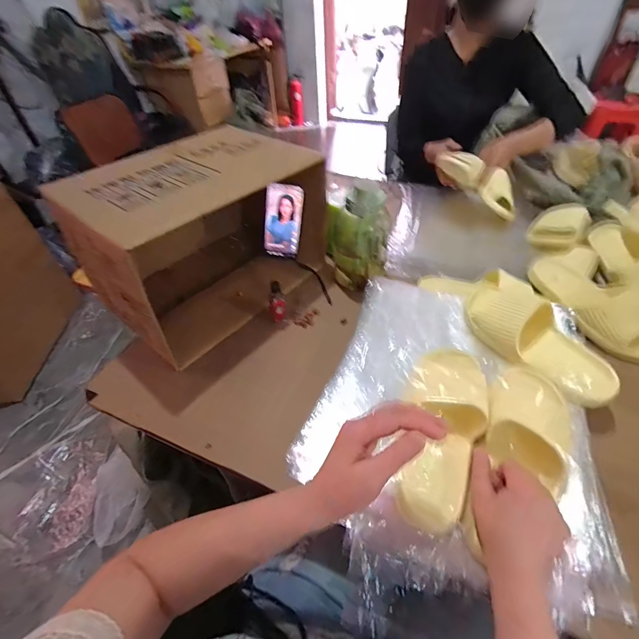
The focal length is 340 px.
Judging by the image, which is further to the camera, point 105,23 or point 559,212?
point 105,23

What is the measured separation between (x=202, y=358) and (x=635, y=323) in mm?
749

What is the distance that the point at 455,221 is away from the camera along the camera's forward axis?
92.2 centimetres

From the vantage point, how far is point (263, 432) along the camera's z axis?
54.3 cm

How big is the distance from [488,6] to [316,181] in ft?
2.441

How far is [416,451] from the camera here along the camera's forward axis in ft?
0.956

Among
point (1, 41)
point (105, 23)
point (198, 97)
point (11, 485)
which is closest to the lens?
point (11, 485)

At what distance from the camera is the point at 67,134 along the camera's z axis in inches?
53.61

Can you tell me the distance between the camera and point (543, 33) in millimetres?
2018

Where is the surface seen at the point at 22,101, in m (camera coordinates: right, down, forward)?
(-1.301, -0.956, 1.508)

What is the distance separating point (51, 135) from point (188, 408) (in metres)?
2.037

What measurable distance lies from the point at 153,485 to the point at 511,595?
78.8 centimetres

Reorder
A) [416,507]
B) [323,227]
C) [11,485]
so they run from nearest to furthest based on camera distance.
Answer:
[416,507]
[323,227]
[11,485]

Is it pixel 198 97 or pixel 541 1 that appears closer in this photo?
pixel 541 1

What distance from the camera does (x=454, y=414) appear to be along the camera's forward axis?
44.3 centimetres

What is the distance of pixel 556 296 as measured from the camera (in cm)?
64.4

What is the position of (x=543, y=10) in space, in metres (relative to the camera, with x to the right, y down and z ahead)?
(1.276, -1.758, 1.959)

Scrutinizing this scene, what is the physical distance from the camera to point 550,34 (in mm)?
2018

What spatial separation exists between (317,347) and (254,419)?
0.550 ft

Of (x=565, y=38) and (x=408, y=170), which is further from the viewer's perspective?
(x=565, y=38)

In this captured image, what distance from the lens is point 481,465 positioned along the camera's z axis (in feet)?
1.367

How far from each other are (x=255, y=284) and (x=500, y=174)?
0.676m

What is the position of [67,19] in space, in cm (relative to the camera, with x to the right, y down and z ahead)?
(-103.8, -123.6, 141.8)
